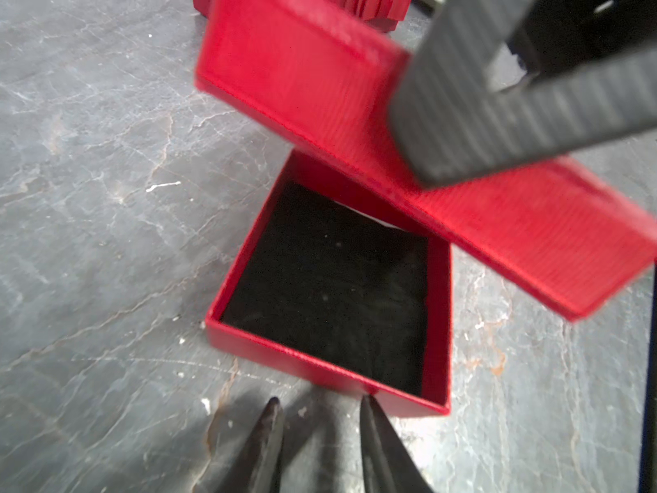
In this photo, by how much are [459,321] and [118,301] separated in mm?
155

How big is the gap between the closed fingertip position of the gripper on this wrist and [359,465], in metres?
0.029

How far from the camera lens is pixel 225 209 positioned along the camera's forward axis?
0.448 feet

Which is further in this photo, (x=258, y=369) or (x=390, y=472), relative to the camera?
(x=258, y=369)

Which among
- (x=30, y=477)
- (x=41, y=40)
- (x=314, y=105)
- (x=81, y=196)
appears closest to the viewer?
(x=314, y=105)

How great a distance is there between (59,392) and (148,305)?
0.034 meters

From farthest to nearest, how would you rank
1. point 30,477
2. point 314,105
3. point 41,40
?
1. point 41,40
2. point 30,477
3. point 314,105

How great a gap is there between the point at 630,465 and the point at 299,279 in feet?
0.588

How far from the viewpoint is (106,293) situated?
10.3 centimetres

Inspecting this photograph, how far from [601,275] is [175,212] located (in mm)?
145

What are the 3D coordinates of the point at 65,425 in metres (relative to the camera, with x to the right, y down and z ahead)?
(-0.082, 0.052, 0.083)

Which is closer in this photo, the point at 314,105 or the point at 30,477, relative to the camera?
the point at 314,105

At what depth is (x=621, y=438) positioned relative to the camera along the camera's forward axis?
141mm

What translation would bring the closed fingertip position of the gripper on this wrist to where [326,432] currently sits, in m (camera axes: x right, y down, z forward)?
(0.002, 0.014, 0.009)

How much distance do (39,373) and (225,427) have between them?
6.2cm

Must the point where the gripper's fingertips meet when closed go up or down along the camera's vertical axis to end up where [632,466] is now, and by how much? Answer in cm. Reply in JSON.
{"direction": "down", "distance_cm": 4.7}

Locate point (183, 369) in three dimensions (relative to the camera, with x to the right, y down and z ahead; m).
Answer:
(-0.053, 0.042, 0.099)

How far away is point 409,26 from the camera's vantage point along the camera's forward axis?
322 millimetres

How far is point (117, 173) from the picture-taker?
128 millimetres

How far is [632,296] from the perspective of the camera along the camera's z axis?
0.658 feet

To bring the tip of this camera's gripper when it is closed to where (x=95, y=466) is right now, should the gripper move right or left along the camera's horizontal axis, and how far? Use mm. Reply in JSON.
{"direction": "left", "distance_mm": 68}

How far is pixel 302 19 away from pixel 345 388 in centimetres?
10.3

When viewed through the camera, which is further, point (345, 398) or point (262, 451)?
point (345, 398)

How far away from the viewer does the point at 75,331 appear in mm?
95

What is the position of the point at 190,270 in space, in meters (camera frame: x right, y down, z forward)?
(-0.060, 0.010, 0.117)

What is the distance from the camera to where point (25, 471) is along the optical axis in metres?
0.076

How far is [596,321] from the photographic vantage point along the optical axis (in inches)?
6.96
